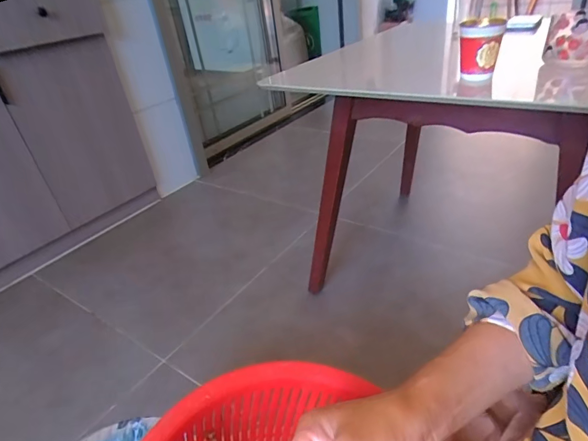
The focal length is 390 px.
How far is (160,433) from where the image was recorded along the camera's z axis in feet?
0.92

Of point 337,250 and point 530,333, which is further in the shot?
point 337,250

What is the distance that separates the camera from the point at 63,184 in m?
1.41

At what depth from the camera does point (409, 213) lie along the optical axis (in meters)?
1.46

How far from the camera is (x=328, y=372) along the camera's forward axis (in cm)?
35.3

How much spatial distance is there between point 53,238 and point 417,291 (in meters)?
1.26

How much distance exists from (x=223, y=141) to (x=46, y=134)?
85.7 cm

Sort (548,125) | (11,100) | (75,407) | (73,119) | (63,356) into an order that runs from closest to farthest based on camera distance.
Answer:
(548,125)
(75,407)
(63,356)
(11,100)
(73,119)

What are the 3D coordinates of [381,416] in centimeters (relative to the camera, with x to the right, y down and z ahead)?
(5.8, 13.0, 25.4)

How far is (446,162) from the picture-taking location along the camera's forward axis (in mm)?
1495

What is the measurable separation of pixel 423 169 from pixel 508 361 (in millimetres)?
1245

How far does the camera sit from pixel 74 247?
1.47m

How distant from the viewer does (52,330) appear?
1.12 m

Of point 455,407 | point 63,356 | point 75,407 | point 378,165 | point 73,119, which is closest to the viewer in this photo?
point 455,407

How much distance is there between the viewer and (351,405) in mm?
271

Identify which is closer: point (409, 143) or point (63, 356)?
point (63, 356)

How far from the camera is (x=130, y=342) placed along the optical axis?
106.4 centimetres

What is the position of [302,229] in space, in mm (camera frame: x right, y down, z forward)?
(34, 33, 1448)

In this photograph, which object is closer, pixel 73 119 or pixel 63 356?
pixel 63 356

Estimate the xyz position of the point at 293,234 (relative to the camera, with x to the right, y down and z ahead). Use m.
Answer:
(-0.001, 0.053, 1.423)

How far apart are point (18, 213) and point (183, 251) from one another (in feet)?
1.79

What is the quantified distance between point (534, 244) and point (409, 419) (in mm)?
206

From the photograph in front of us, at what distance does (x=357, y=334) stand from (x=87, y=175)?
1.13 meters
